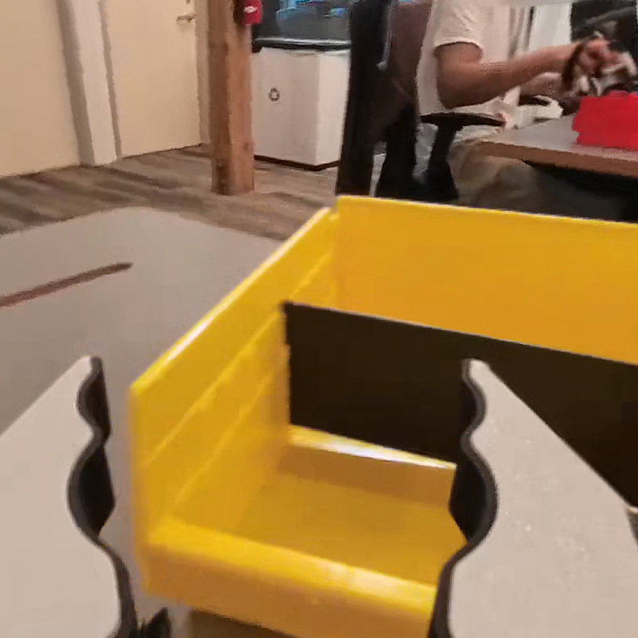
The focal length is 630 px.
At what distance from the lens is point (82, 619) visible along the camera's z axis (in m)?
0.067

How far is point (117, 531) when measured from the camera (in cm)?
27.3

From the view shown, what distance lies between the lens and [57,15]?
13.783 feet

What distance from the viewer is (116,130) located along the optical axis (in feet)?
15.392

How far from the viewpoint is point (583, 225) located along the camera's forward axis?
398 mm

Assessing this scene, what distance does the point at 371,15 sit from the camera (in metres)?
1.930

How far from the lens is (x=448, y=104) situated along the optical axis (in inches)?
77.94

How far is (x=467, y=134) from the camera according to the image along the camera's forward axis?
2.007 meters

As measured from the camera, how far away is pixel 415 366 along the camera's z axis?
1.015 ft
